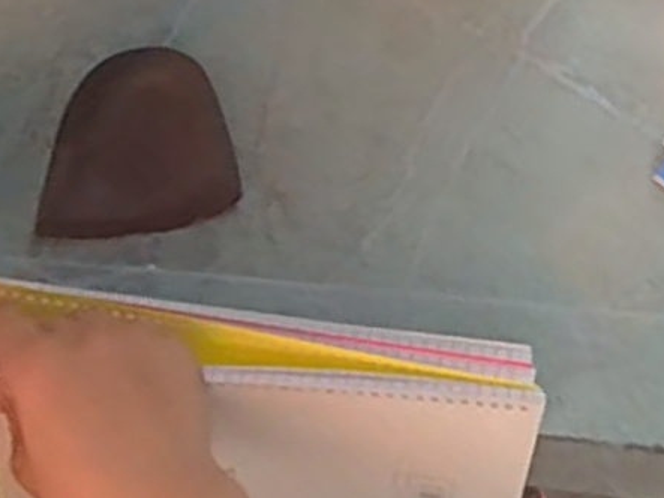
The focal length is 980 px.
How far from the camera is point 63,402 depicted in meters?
0.38

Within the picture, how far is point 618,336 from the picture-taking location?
0.48 m

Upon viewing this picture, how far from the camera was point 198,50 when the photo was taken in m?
0.59

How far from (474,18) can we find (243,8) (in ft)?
0.47

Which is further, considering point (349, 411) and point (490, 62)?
point (490, 62)

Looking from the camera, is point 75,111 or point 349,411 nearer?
point 349,411

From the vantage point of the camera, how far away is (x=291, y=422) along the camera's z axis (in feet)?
1.48

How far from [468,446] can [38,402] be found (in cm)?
18.0

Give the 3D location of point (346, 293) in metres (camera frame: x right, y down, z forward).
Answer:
(0.008, 0.021, 0.506)

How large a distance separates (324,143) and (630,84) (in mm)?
176

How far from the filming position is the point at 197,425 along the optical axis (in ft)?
1.28

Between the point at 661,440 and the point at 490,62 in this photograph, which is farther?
the point at 490,62

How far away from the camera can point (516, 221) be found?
0.52 meters

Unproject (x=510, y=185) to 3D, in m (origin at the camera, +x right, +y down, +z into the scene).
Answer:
(0.096, -0.034, 0.523)

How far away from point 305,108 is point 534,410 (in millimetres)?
222

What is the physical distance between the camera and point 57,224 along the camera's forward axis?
1.711ft

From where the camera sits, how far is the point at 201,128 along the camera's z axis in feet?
1.72

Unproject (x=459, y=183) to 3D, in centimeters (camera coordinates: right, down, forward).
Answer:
(6.9, -3.5, 52.6)

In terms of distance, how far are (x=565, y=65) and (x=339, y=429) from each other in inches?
9.68

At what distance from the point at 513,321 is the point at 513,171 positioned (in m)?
0.08

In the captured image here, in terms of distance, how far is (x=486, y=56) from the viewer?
0.56 meters
